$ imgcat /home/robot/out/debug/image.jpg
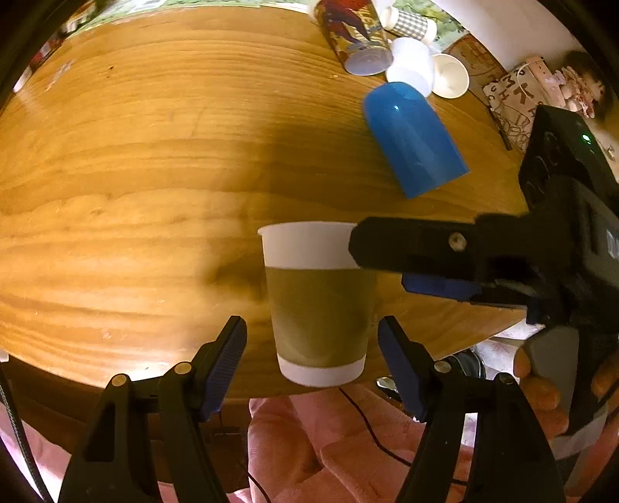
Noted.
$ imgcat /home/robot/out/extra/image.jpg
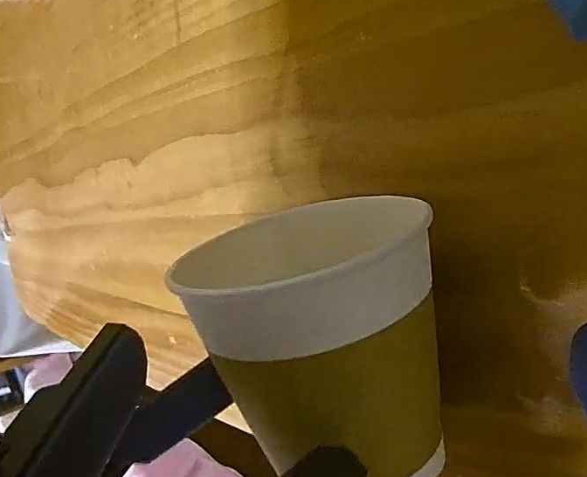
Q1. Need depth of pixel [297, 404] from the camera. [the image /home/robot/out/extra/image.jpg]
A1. 4.9 inches

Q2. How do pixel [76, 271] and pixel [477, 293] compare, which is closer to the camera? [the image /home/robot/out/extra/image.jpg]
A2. pixel [477, 293]

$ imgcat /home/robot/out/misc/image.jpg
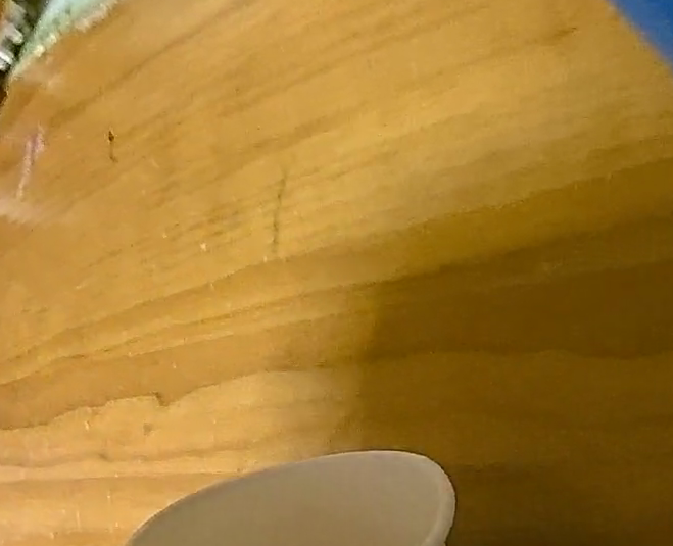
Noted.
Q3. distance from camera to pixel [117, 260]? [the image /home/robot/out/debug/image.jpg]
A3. 4.7 inches

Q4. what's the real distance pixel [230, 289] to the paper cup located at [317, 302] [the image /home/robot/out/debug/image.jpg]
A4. 2.7 inches

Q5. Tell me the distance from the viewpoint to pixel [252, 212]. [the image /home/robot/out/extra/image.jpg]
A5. 8.3 inches

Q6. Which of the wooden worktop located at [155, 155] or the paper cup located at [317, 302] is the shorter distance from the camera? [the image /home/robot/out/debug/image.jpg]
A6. the paper cup

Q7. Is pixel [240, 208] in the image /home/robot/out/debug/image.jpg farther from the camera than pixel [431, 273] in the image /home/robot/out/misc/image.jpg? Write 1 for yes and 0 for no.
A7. 0

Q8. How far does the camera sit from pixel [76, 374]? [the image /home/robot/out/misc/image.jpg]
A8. 11.4 inches

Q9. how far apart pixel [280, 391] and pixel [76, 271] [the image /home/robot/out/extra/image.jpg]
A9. 11.5 inches

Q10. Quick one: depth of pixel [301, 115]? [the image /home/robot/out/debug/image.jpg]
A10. 6.9 inches

